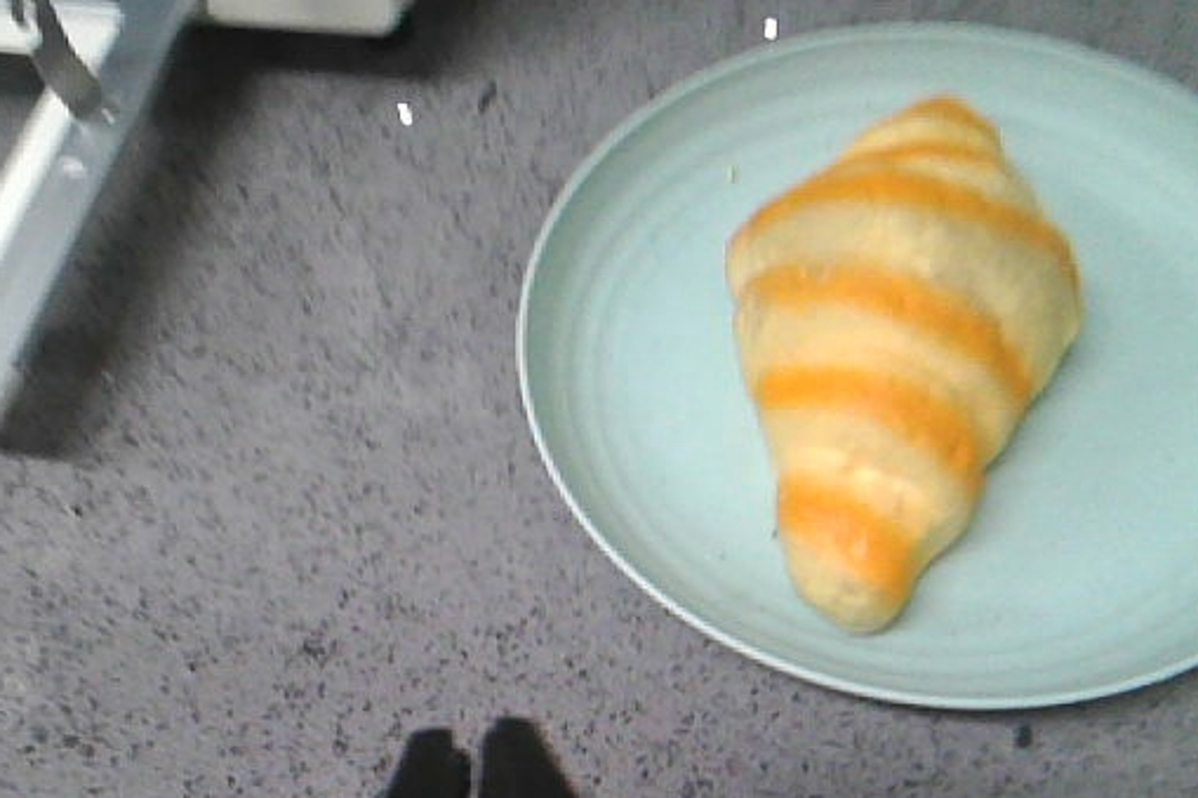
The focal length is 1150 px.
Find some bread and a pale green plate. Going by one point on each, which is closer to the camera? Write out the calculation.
Bread: pixel (902, 335), depth ≈ 25.9 cm
Pale green plate: pixel (643, 408), depth ≈ 30.7 cm
Compare the depths: 25.9 < 30.7
Closer: bread
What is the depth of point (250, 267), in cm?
35.3
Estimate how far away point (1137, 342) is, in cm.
29.6
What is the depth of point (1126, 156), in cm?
31.3
